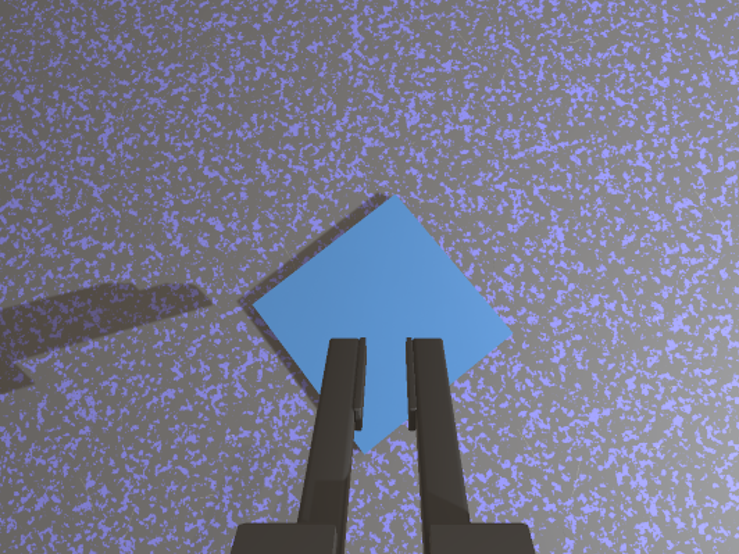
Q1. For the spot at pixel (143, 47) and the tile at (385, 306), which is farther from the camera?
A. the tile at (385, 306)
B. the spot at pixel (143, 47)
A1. B

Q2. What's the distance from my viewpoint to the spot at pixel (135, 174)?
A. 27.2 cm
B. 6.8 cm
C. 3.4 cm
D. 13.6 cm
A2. A

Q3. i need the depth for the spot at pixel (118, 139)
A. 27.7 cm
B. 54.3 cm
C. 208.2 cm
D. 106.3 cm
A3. A

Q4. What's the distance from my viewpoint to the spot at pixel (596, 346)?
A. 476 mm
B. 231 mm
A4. B

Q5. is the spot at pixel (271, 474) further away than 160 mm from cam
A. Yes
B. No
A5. A

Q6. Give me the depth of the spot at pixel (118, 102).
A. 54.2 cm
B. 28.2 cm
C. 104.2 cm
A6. B

